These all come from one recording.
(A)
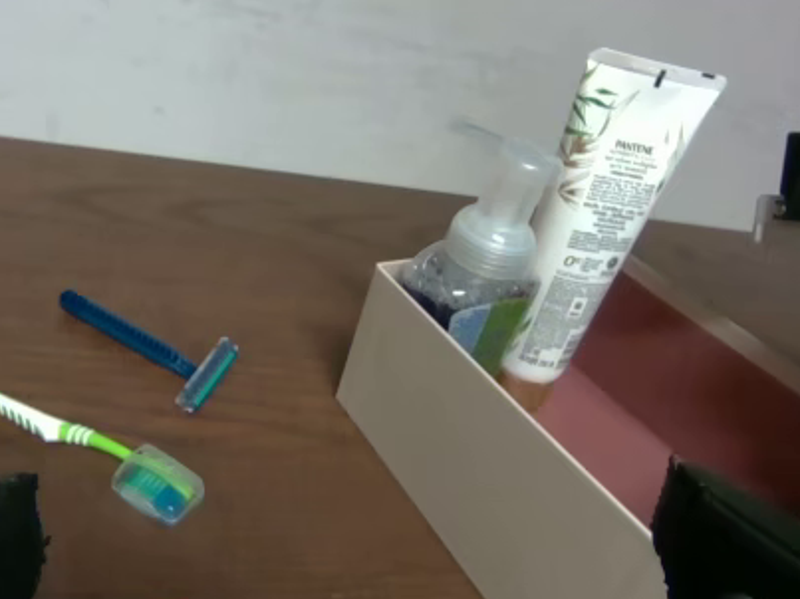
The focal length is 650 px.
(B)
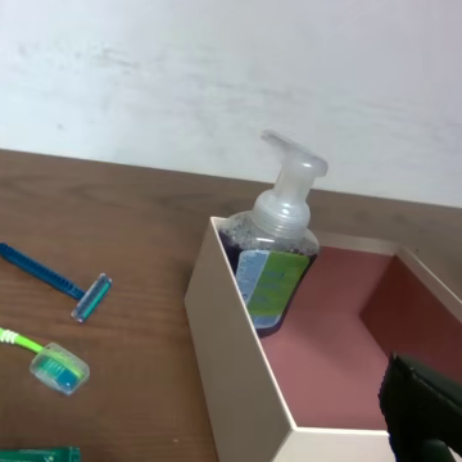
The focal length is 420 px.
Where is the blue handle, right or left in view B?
left
